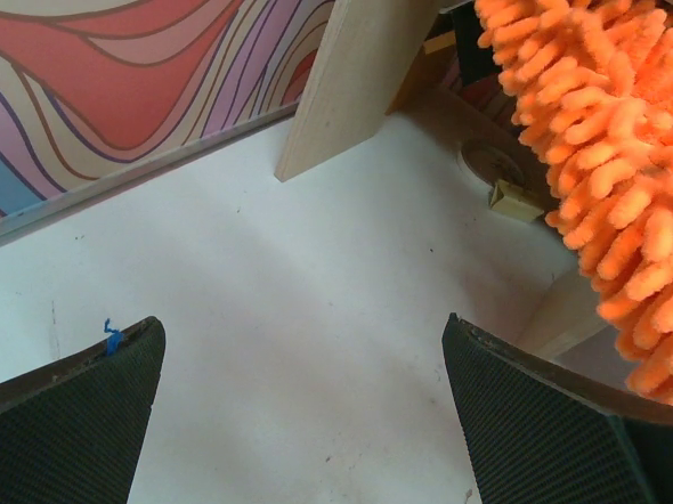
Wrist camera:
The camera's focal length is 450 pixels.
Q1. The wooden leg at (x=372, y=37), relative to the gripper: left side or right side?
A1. Right

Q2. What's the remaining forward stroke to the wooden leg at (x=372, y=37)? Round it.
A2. 0.26 m

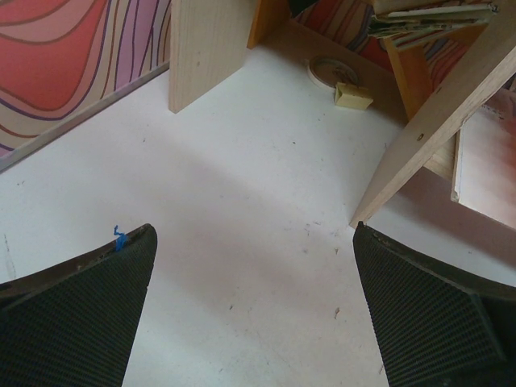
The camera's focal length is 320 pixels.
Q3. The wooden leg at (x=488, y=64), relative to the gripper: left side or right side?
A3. Right

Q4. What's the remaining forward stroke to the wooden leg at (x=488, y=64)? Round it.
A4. 0.12 m

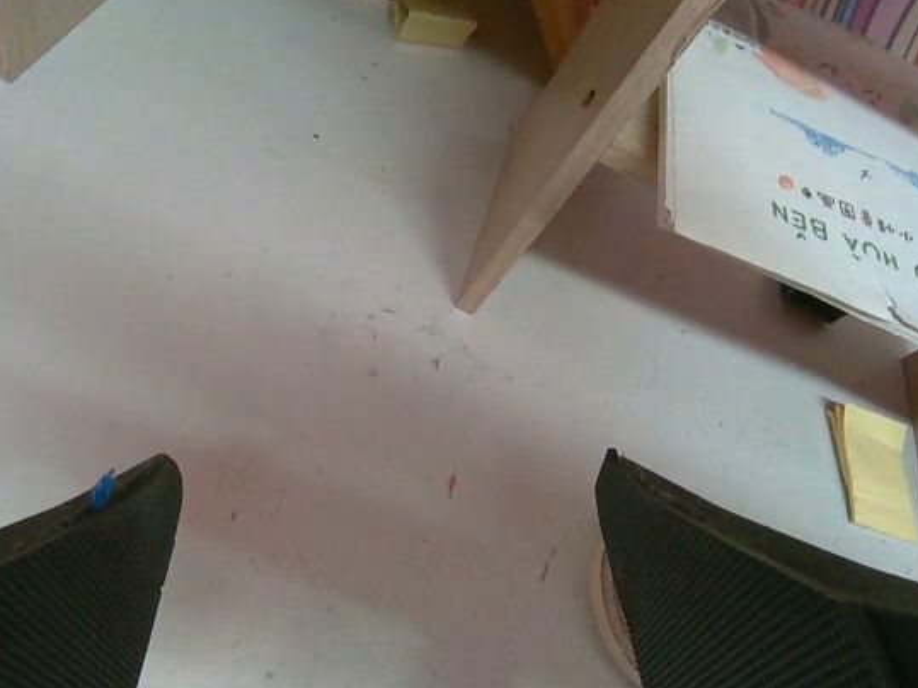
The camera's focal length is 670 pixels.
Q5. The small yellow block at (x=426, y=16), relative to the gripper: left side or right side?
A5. Right

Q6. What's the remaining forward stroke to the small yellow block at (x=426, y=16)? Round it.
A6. 0.37 m

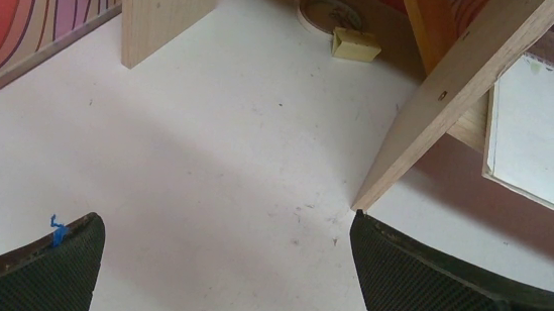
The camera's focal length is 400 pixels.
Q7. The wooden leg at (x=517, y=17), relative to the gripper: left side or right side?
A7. Right

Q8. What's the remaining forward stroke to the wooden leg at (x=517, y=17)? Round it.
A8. 0.12 m

